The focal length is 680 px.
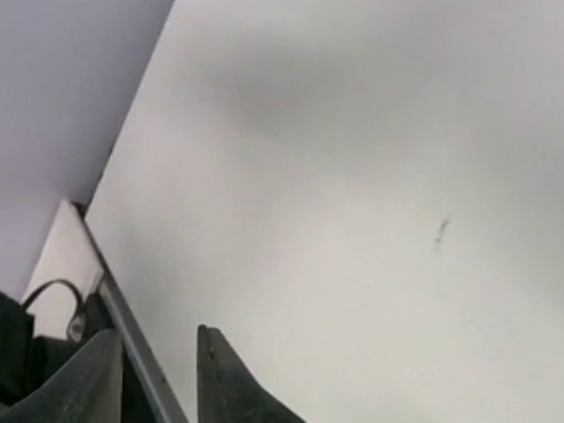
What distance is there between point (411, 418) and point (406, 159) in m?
0.119

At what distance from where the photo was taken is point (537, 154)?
27.5cm

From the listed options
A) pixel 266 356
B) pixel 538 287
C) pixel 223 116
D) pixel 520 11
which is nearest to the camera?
pixel 538 287

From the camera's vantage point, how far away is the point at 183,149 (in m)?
0.540

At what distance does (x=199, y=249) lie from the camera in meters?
0.470

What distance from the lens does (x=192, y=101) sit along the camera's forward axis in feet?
1.817

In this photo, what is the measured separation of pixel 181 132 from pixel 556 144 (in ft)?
1.111

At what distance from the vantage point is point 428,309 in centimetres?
29.4

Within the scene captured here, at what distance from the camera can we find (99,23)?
696 mm

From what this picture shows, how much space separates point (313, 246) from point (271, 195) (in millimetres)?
59

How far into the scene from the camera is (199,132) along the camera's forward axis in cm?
52.5

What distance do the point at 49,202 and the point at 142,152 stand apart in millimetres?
201

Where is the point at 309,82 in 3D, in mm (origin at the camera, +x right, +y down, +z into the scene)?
(15, -77, 419)

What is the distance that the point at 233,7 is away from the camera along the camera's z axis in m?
0.539

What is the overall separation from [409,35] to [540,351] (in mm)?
177

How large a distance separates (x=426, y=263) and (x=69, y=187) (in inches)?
21.49

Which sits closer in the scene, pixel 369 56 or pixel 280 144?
pixel 369 56

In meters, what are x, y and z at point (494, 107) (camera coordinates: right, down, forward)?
(0.086, -0.042, 0.299)

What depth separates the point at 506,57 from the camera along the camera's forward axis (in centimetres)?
30.3

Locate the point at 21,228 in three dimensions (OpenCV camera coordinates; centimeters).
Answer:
(-29.9, 1.9, 75.1)

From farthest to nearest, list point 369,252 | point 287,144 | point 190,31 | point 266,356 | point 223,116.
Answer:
point 190,31
point 223,116
point 287,144
point 266,356
point 369,252

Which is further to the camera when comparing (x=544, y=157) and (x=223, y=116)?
(x=223, y=116)

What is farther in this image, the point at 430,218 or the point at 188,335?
the point at 188,335
